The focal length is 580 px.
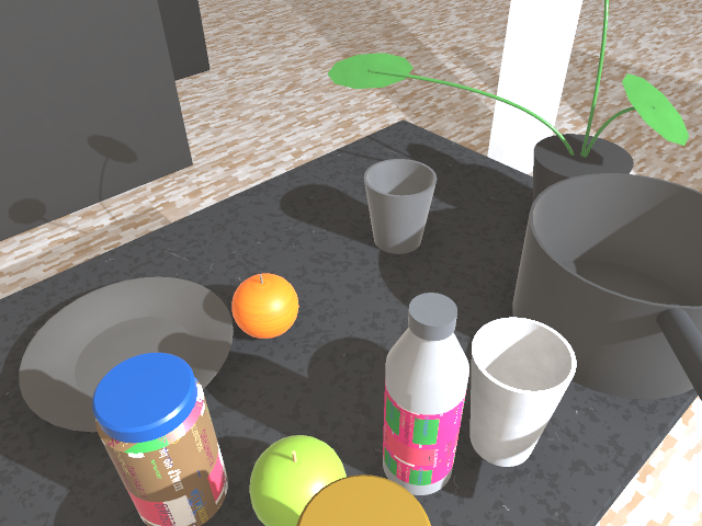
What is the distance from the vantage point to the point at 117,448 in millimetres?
356

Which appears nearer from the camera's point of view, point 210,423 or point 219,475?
point 210,423

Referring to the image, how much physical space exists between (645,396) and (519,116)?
1.634 metres

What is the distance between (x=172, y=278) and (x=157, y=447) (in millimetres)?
286

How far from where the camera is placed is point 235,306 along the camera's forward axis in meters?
0.552

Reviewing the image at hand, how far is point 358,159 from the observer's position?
853 millimetres

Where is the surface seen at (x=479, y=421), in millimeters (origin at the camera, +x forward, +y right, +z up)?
(443, 99, -122)

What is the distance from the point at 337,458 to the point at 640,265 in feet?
1.379

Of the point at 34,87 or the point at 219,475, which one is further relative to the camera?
the point at 34,87

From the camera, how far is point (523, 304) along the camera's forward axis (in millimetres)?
556

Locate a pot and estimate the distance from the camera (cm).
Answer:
(626, 258), 64.2 cm

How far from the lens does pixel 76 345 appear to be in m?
0.565

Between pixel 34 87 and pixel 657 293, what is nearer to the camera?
pixel 657 293

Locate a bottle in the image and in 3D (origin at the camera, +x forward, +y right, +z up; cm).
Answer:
[425, 397], at (37.0, 4.8, -8.6)

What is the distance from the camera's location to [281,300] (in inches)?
21.48

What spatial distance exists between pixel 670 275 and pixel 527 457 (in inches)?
11.39

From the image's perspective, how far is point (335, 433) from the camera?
492 millimetres

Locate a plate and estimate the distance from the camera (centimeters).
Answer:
(117,336), 57.7 centimeters

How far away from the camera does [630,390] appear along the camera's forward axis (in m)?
0.508

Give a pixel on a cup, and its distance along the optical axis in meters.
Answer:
[522, 367], 0.465 meters

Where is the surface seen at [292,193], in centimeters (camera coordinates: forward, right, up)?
(78.4, -8.0, 9.5)
